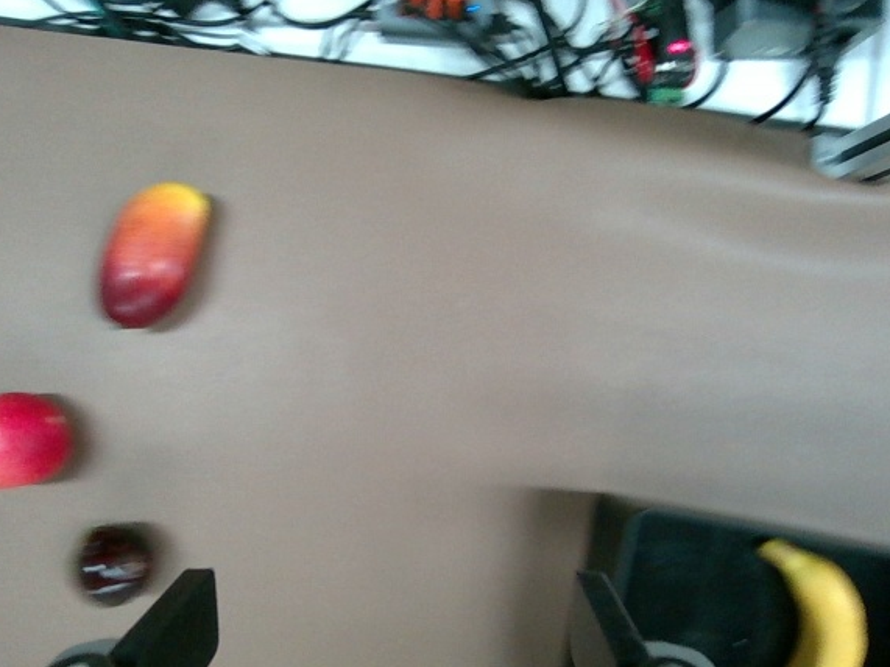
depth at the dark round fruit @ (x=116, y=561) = 46 centimetres
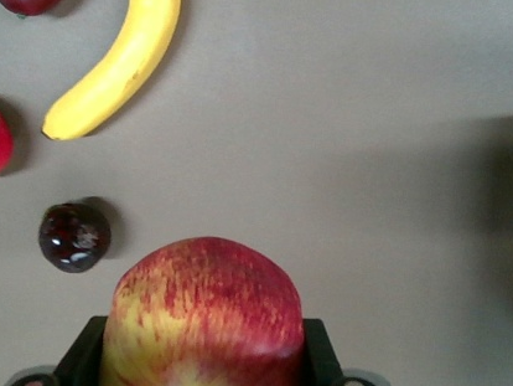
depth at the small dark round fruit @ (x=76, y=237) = 40 centimetres
